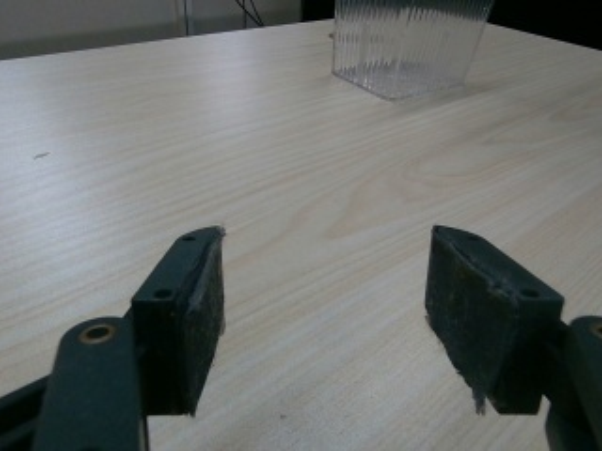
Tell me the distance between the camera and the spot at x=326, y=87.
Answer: approx. 0.356 metres
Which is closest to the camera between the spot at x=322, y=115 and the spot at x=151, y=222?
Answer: the spot at x=151, y=222
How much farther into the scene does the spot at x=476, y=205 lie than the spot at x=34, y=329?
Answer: approx. 0.089 metres
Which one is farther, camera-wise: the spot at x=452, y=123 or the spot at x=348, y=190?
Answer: the spot at x=452, y=123
